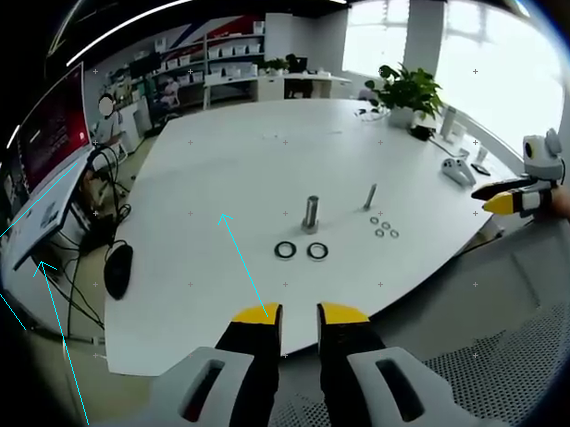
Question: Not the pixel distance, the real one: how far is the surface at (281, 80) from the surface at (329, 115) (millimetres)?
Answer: Approximately 2407 mm

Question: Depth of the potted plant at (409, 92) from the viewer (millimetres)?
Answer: Approximately 665 mm

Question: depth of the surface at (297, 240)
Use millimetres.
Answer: Approximately 332 mm

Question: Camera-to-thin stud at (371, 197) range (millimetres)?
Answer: Approximately 363 mm

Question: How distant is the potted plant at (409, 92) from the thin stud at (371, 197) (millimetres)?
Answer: Approximately 755 mm

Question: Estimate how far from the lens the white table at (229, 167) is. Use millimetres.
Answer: Approximately 502 mm

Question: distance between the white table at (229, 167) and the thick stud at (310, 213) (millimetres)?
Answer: Approximately 293 mm

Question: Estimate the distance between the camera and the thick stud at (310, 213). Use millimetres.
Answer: Approximately 317 mm

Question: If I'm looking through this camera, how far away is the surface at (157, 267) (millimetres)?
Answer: Approximately 286 mm

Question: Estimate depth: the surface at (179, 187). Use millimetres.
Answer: Approximately 447 mm

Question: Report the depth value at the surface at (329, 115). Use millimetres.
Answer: Approximately 858 mm

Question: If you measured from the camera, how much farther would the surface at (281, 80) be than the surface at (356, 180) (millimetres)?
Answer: Approximately 2144 mm

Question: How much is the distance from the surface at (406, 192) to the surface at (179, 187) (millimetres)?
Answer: Approximately 584 mm

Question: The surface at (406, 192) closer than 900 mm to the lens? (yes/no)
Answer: Yes

